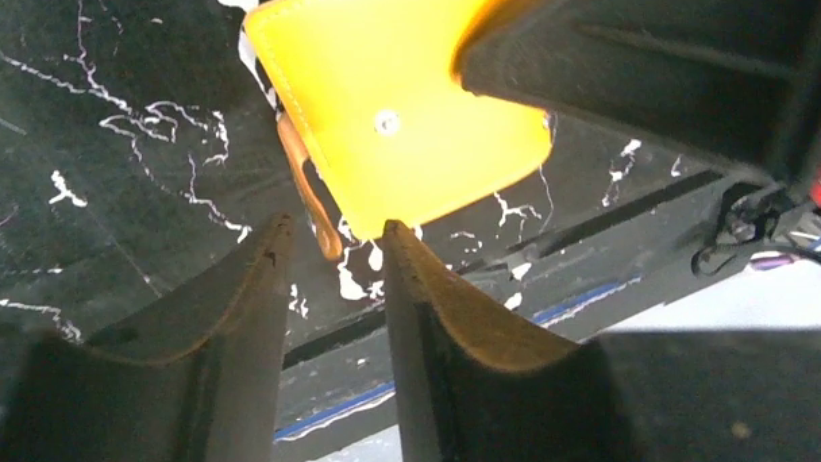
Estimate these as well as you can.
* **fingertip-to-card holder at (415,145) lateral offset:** right by 2.5 cm
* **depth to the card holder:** 18.7 cm
